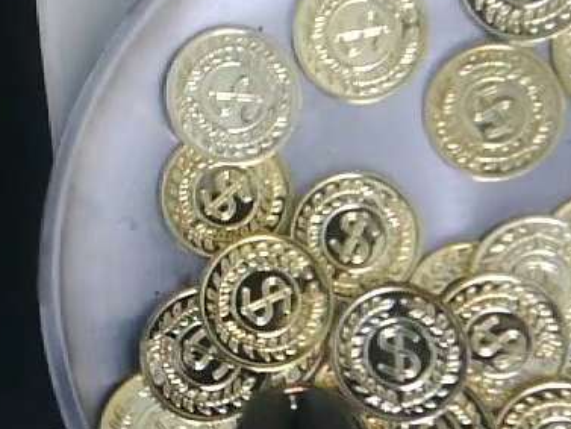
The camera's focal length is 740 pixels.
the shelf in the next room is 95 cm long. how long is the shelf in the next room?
the shelf in the next room is 95 cm long.
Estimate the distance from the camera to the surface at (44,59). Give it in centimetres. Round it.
About 20 centimeters.
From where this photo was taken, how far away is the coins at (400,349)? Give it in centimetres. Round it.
About 19 centimeters.
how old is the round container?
i can't tell how old the container is from a photo.
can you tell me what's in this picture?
a bunch of shiny gold-coloured coins, some overlapping, sit in a pale round container with a dark object at the bottom edge.
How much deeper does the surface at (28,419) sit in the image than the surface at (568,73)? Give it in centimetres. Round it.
About 23 centimeters.
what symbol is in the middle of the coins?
there's a dollar sign in the middle of the coins.
